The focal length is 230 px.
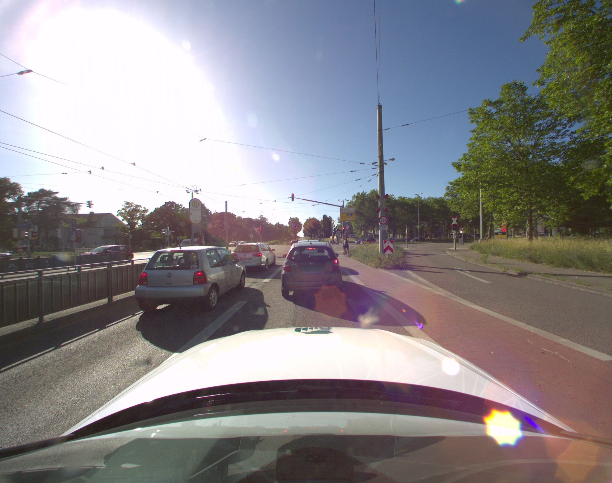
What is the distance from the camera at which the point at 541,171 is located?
19378 mm

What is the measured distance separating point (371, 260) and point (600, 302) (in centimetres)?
927

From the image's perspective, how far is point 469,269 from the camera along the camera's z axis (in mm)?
11434

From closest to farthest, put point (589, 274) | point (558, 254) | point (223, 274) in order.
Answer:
point (223, 274), point (589, 274), point (558, 254)

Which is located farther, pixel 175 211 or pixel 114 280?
pixel 175 211

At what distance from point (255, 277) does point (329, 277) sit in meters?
4.87

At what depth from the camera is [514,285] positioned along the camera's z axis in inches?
296

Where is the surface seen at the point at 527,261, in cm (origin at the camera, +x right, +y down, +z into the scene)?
(1221, 118, 1289)

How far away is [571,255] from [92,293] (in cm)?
1664

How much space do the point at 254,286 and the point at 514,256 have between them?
53.4ft

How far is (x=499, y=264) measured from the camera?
11.9 metres

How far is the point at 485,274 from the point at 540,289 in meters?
2.80

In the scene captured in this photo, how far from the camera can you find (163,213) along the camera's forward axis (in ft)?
207

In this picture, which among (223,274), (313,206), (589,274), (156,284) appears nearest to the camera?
(156,284)

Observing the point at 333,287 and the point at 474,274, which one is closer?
the point at 333,287

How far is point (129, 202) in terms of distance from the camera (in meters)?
62.9

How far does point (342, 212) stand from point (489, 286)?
2330 centimetres

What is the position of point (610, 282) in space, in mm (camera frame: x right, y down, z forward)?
(9284, 1295, 7086)

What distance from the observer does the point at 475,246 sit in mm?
24306

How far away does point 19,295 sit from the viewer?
391cm

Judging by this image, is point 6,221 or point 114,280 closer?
point 114,280

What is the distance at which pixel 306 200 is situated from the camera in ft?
92.1

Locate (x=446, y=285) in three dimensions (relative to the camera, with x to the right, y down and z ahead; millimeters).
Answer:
(4556, 1492, 7637)
